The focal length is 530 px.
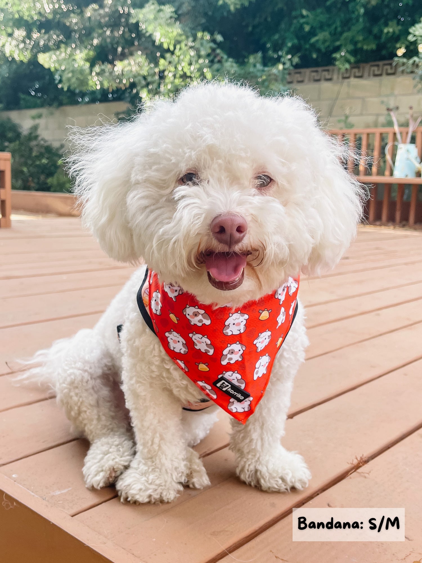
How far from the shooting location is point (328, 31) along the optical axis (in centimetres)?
712

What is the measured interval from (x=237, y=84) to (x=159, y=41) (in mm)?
6551

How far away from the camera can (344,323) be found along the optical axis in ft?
7.45

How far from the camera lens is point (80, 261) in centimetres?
340

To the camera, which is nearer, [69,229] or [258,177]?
[258,177]

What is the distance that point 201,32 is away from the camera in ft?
23.4

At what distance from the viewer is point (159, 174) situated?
1043 mm

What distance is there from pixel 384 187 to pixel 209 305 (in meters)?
5.85

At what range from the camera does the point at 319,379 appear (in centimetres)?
170

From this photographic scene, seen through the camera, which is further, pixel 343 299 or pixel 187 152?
pixel 343 299

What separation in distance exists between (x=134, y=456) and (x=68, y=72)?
26.6ft

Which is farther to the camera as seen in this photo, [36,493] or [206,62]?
[206,62]

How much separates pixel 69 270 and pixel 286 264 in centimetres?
224

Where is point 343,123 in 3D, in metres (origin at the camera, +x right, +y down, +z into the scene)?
(1.75, -2.08, 7.04)

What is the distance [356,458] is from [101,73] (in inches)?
313

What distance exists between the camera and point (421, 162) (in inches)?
236

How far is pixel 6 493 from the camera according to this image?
41.0 inches

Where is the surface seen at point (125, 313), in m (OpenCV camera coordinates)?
(-0.21, 0.08, 1.29)

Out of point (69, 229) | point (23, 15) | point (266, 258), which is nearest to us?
point (266, 258)

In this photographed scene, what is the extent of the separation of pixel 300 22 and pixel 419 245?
4123mm

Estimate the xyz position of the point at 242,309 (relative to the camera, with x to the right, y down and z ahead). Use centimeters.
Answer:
(7, 6, 114)

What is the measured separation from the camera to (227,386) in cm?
115

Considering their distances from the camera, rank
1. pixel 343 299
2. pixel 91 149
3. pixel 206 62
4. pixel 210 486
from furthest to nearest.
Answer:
pixel 206 62
pixel 343 299
pixel 91 149
pixel 210 486
